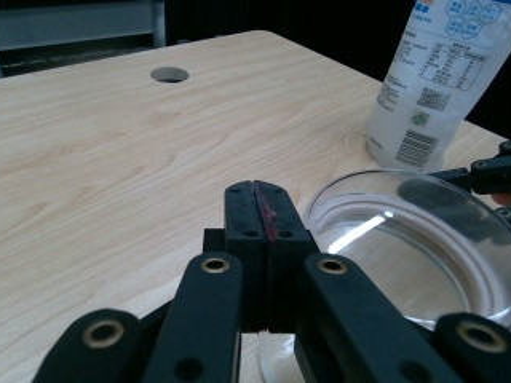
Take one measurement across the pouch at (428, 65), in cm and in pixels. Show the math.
Actual size ≈ 7.1 cm
Endpoints: (398, 49), (481, 94)
Size in pixels = √((481 − 398)² + (94 − 49)²) = 94 px
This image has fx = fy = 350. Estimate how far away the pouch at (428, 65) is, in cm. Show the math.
Depth = focal length × actual size / size in pixels = 350 × 7.1 / 94 = 26.4 cm
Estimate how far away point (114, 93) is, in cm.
39.9
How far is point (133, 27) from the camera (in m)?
1.575
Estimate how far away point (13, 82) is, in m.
0.399
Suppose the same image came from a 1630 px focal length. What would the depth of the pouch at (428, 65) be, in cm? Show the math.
Depth = focal length × actual size / size in pixels = 1630 × 7.1 / 94 = 123.1 cm
